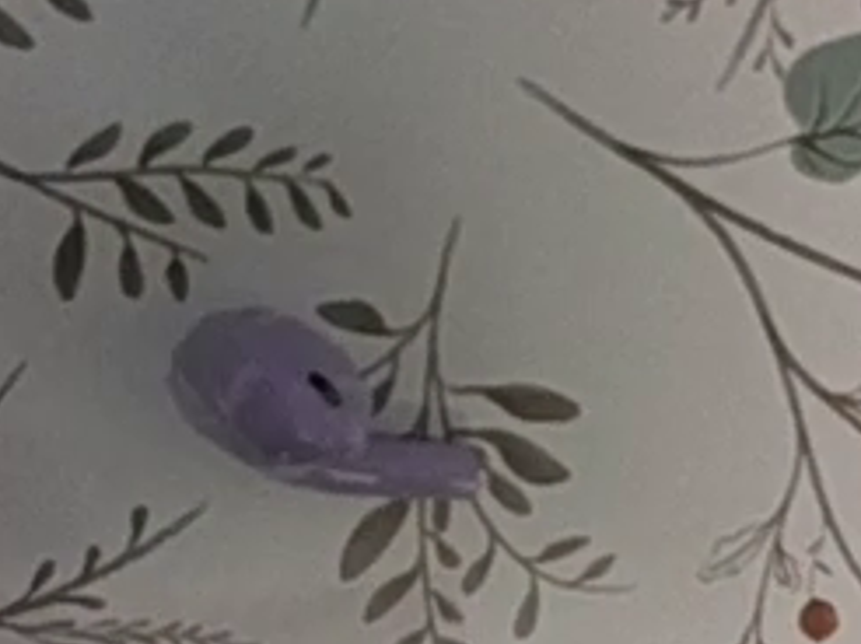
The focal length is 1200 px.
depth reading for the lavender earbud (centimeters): 12
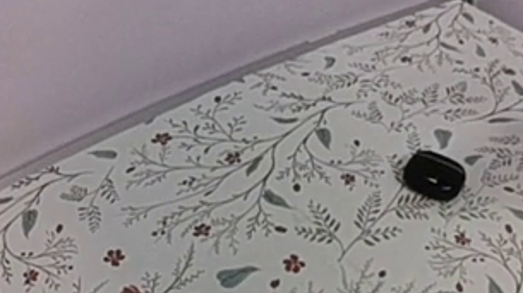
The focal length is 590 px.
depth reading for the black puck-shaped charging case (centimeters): 49
